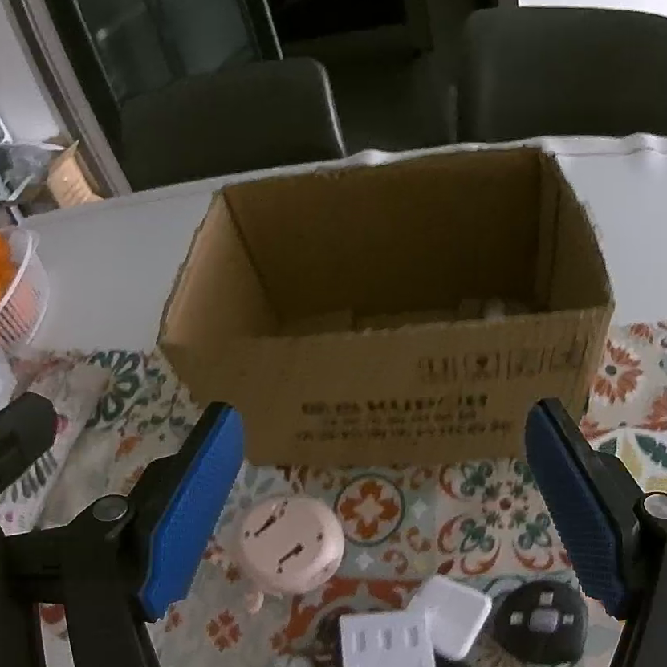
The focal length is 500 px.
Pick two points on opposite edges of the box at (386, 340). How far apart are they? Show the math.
True size: about 19.7 cm
Edge pixels: (372, 165), (397, 463)
Apparent size = sqrt((397 - 372)^2 + (463 - 165)^2) = 299 px
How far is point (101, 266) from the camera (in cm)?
56.2
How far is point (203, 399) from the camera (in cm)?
26.9
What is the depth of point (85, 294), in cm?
52.9
